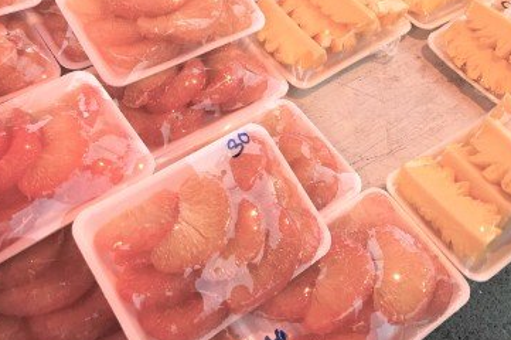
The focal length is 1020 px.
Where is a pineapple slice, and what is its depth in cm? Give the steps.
Location: (449, 207)
Edge pixels: (404, 166), (489, 245)
Apparent span = √((489 − 404)² + (245 − 166)²) = 116 px
Physical span ≈ 12.9 cm
Depth = focal length × physical span ÷ apparent span = 1020 × 12.9 ÷ 116 = 113.4 cm
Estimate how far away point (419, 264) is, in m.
1.09
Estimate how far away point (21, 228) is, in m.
1.03
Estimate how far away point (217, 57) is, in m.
1.22
